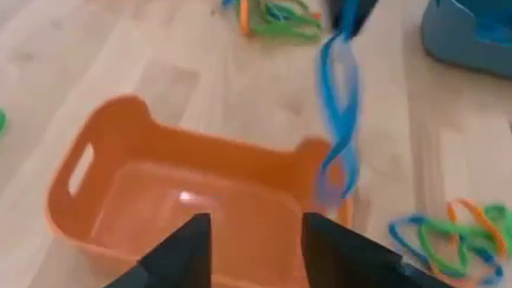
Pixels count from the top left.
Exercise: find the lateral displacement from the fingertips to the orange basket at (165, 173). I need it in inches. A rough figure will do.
left by 2 inches
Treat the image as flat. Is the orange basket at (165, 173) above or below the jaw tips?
above
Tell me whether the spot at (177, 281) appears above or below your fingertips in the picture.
below
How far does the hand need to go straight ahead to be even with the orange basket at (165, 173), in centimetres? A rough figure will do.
16 centimetres
